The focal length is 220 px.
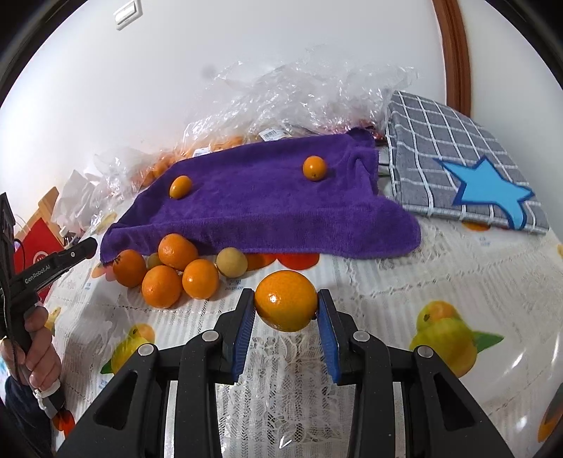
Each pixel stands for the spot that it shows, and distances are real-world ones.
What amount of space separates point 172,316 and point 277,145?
291 millimetres

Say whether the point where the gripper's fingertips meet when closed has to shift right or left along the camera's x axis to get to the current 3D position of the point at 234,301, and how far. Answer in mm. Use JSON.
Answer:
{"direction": "left", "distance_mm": 43}

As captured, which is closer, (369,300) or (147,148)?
(369,300)

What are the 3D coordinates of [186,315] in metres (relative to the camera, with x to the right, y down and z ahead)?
(-0.085, 0.065, 0.166)

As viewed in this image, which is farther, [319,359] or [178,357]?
[319,359]

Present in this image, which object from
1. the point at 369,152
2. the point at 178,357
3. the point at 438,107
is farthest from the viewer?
the point at 438,107

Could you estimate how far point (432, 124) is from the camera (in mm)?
267

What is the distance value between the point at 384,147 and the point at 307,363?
0.36 m

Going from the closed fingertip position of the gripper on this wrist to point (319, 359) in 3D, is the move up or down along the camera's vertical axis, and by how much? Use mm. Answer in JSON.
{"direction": "down", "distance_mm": 40}

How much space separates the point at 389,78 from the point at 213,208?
1.175ft

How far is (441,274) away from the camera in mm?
143

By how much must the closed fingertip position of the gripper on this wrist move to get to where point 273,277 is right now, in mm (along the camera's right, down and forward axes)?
(-7, -17, -17)

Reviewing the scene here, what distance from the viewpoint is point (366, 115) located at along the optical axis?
0.31 m

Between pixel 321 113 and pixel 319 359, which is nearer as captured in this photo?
pixel 319 359

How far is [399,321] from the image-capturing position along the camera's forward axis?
12.7 centimetres

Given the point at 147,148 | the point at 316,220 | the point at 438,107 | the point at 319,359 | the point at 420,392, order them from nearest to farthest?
1. the point at 420,392
2. the point at 319,359
3. the point at 316,220
4. the point at 438,107
5. the point at 147,148

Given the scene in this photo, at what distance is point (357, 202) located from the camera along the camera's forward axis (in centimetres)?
17.2

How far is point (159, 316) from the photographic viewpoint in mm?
167

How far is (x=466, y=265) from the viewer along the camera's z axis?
5.53 inches

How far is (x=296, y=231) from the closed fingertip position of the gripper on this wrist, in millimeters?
69

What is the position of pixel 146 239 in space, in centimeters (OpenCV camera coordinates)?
(-16.5, 0.1, 22.2)

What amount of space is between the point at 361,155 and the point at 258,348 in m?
0.22

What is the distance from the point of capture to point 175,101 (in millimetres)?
423

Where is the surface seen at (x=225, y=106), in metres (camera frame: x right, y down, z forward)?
(-0.133, -0.293, 0.406)

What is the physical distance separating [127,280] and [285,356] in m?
0.18

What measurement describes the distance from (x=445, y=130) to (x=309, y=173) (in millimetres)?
260

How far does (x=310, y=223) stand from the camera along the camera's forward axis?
0.574 feet
